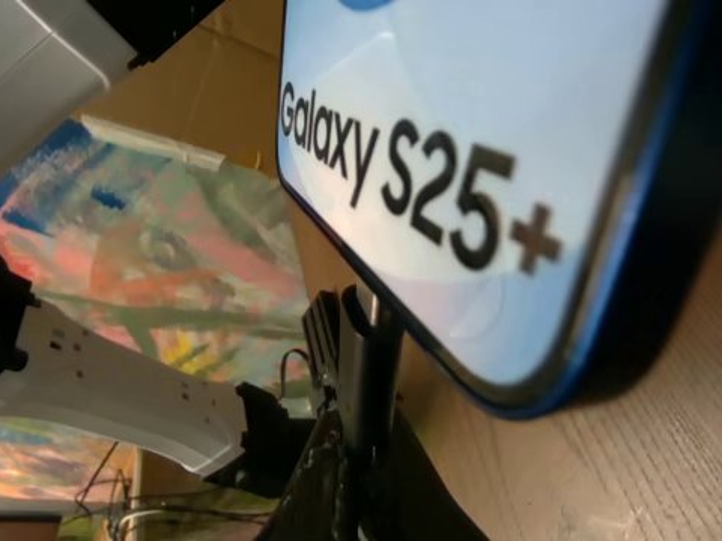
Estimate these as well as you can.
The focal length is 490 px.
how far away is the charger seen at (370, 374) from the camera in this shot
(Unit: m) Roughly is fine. ~0.07 m
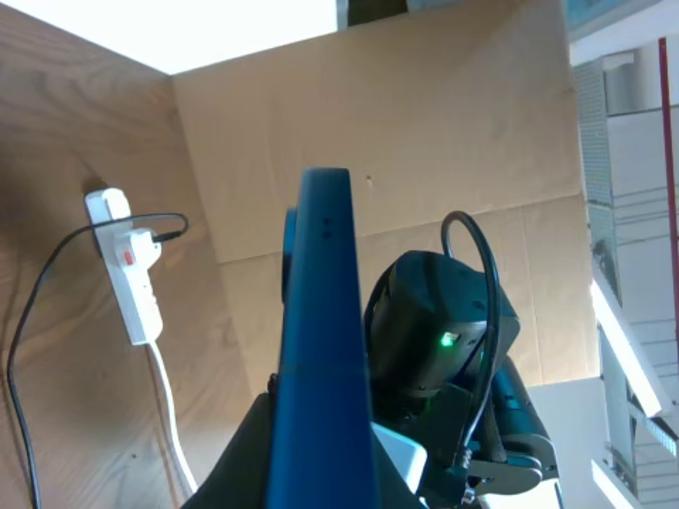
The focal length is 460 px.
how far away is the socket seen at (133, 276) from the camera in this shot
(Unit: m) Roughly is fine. ~0.57 m
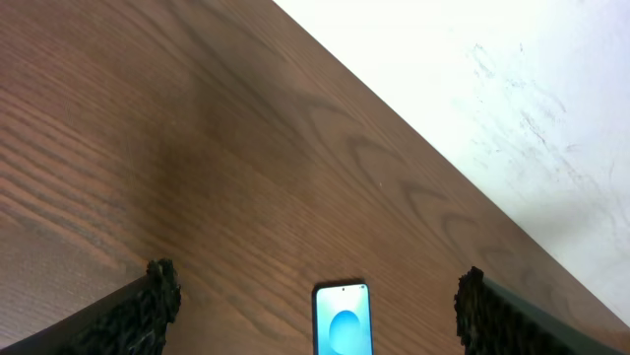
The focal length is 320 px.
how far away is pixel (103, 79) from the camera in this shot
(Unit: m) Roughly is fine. ~0.29 m
